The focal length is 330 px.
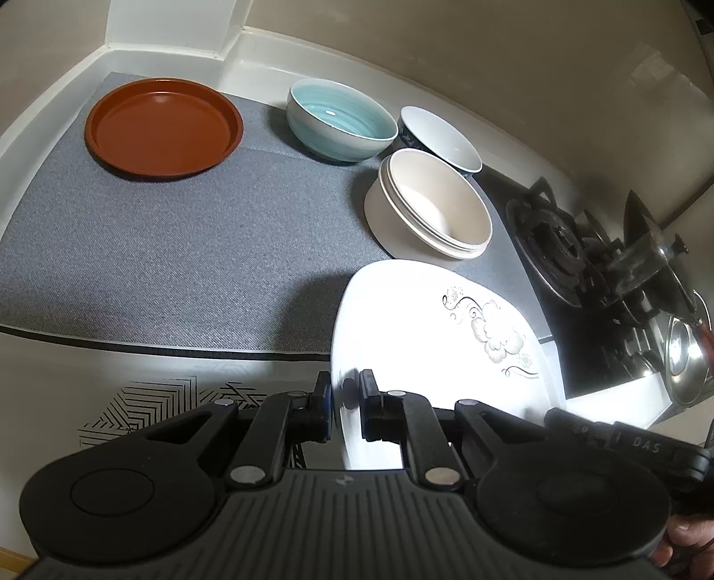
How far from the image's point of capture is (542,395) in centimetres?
21.9

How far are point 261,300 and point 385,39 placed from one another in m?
0.450

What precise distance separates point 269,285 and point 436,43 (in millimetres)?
474

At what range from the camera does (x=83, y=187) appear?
176 mm

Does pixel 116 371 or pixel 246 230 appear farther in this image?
pixel 246 230

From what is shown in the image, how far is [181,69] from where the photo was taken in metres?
0.261

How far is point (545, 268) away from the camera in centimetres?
41.1

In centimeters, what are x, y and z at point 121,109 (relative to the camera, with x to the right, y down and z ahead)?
(-21.3, -17.8, 21.5)

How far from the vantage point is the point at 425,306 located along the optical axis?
0.221m

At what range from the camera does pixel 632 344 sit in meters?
0.461

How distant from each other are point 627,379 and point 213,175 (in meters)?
0.649

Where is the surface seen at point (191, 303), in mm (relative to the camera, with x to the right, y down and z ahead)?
(-95, 2, 184)

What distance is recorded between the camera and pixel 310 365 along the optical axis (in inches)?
7.86

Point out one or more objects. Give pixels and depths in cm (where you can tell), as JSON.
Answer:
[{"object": "blue-patterned bowl", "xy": [439, 138], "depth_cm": 38.2}, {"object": "teal bowl", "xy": [341, 121]}, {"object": "brown plate", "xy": [162, 127], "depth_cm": 23.2}, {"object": "grey mat", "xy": [178, 250], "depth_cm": 19.7}, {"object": "stacked cream bowls", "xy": [433, 210]}, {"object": "top floral plate", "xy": [428, 348], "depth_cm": 21.6}]

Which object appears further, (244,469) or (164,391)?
(164,391)

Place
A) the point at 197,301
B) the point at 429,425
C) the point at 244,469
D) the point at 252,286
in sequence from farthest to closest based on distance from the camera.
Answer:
the point at 252,286 → the point at 197,301 → the point at 429,425 → the point at 244,469

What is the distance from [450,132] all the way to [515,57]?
25.6cm

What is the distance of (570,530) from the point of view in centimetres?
3.6
